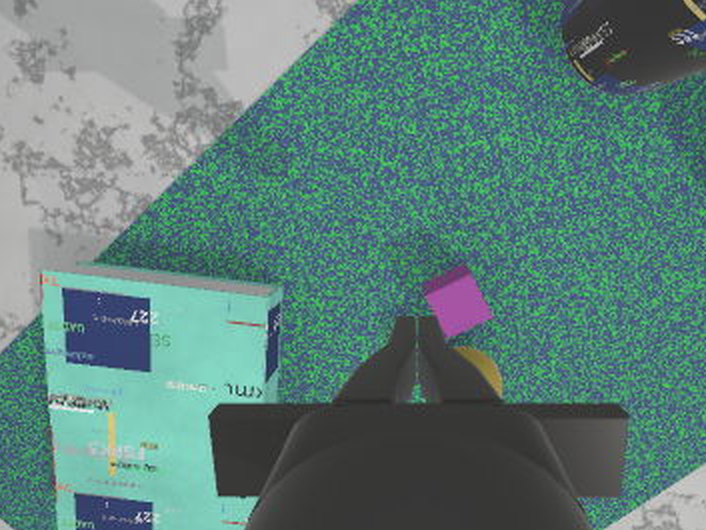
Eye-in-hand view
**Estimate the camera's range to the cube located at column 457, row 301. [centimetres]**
About 20.6cm.

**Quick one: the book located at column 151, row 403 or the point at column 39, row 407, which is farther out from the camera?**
The point at column 39, row 407.

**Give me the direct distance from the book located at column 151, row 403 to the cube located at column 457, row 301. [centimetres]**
About 18.8cm.

